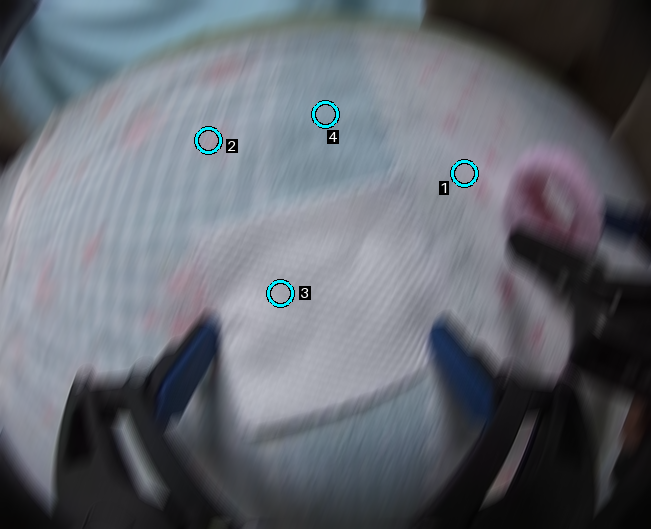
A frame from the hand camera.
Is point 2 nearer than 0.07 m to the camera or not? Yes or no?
No

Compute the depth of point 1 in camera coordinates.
0.129 m

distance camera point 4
0.145 m

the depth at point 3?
0.105 m

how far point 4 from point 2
0.078 m

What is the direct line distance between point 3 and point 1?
0.123 m

